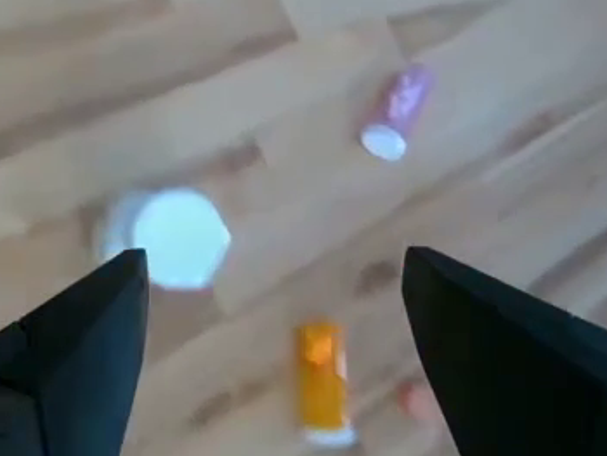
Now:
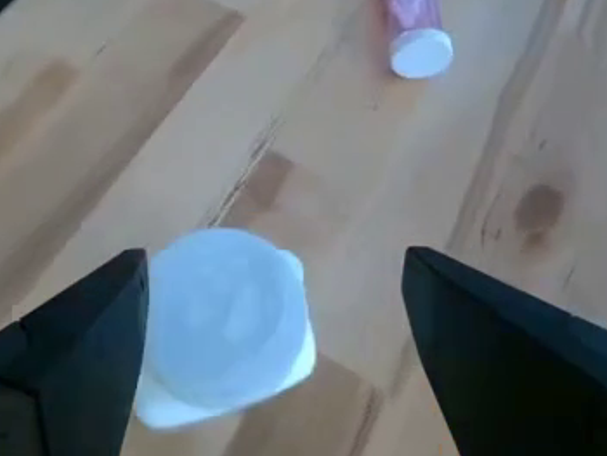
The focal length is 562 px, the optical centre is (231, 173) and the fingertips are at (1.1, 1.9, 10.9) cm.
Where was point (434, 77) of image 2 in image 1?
[381, 159]
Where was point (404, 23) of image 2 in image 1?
[391, 114]
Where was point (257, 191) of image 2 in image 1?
[232, 162]
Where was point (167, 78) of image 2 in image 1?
[226, 50]
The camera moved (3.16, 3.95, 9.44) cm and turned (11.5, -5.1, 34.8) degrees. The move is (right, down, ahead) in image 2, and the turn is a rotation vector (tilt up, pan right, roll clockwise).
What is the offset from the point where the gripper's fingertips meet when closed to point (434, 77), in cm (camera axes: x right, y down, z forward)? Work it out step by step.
In image 1: (381, 159)
Lens distortion: small
Corrected for the turn = (381, 159) rotated by (-11.5, 5.1, -34.8) degrees = (430, 166)
Parallax in y = 166 − 77 = 89 px
Pixels from centre = 166 − 173 = -7 px
Depth = (focal length × move down − pixels from centre × move ahead) / parallax = (562 × 3.95 − (-7) × 9.44) / 89 = (2219.9 − (-66.08)) / 89 = 2285.98 / 89 = 25.7 cm
Right of the camera = (x − centre x) × depth / focal length = (434 − 231) × 25.7 / 562 = 9.3 cm
Down from the camera = (y − centre y) × depth / focal length = (77 − 173) × 25.7 / 562 = -4.4 cm
Offset = (right, down, depth) − fingertips = (9.3, -4.4, 25.7) − (1.1, 1.9, 10.9) = (8.2, -6.3, 14.8) cm
Between the fingers? no
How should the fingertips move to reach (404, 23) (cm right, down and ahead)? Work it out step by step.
In image 1: (391, 114)
Lens distortion: small
Corrected for the turn = (391, 114) rotated by (-11.5, 5.1, -34.8) degrees = (410, 124)
Parallax in y = 124 − 23 = 101 px
Pixels from centre = 124 − 173 = -49 px
Depth = (focal length × move down − pixels from centre × move ahead) / parallax = (562 × 3.95 − (-49) × 9.44) / 101 = (2219.9 − (-462.56)) / 101 = 2682.46 / 101 = 26.6 cm
Right of the camera = (x − centre x) × depth / focal length = (404 − 231) × 26.6 / 562 = 8.2 cm
Down from the camera = (y − centre y) × depth / focal length = (23 − 173) × 26.6 / 562 = -7.1 cm
Offset = (right, down, depth) − fingertips = (8.2, -7.1, 26.6) − (1.1, 1.9, 10.9) = (7.1, -9.0, 15.7) cm
Between the fingers? no
